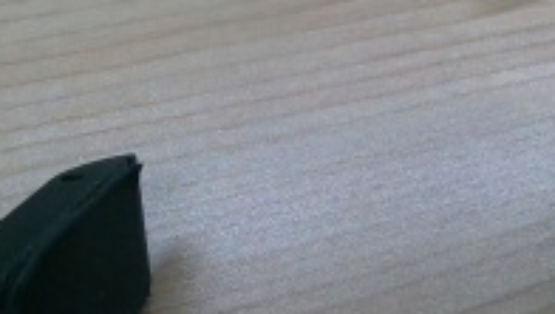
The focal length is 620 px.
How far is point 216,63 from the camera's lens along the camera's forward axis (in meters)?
0.123

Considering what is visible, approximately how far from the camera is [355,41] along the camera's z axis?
0.404ft

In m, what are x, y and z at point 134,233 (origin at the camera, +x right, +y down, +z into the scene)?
(-0.019, 0.010, 0.085)

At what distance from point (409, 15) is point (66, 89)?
7.0 cm

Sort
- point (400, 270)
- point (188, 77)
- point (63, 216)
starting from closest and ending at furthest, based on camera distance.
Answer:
point (63, 216) < point (400, 270) < point (188, 77)

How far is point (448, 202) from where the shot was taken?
0.106 m

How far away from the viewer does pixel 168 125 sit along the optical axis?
0.384 feet

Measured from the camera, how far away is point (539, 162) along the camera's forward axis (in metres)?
0.108

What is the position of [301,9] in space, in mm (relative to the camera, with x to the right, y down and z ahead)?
(5, -31, 128)

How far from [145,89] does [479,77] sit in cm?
6.5

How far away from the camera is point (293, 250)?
4.10 inches

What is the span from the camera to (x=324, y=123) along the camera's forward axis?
115mm

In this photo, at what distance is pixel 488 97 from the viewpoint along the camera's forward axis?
11.5 cm

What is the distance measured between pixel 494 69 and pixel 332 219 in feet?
0.148

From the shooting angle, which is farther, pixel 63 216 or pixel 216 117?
pixel 216 117

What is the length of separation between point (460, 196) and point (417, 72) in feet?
0.090

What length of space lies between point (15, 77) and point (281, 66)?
2.05 inches

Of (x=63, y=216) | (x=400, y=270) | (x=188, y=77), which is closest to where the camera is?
(x=63, y=216)

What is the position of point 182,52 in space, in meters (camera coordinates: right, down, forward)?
(-0.019, -0.021, 0.125)

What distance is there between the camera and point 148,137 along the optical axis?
116 mm

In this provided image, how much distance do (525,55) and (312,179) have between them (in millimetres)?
51

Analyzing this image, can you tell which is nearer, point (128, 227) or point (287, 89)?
point (128, 227)

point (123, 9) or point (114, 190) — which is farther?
point (123, 9)
